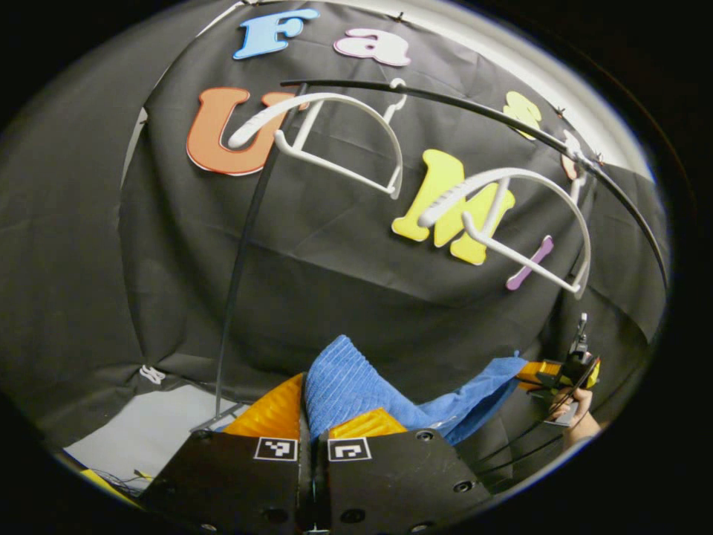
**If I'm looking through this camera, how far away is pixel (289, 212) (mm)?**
523 mm

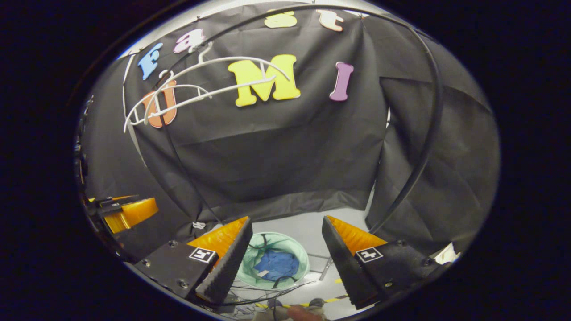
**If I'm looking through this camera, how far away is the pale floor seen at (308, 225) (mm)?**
1132 mm

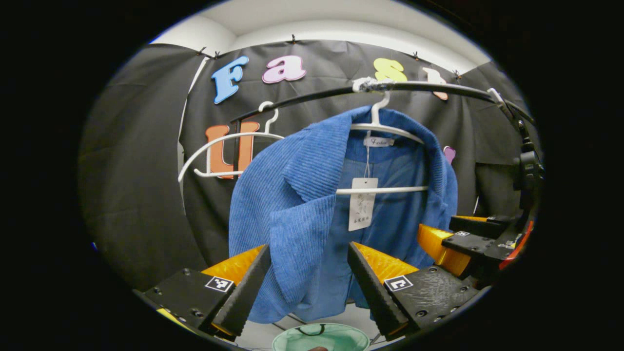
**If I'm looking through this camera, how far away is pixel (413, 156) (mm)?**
185 mm

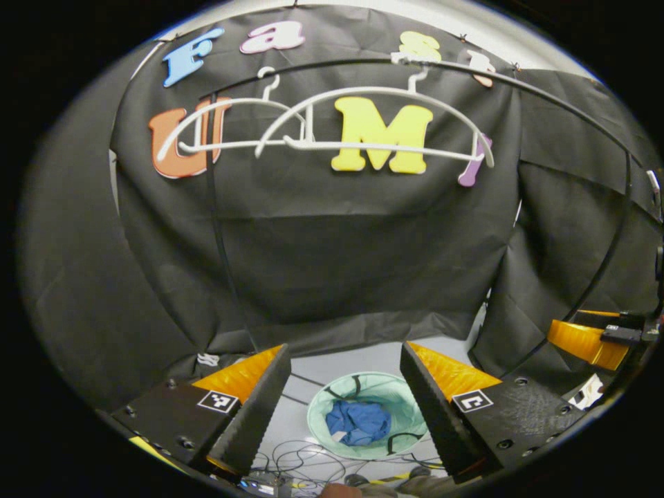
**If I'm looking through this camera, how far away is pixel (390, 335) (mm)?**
1105 mm

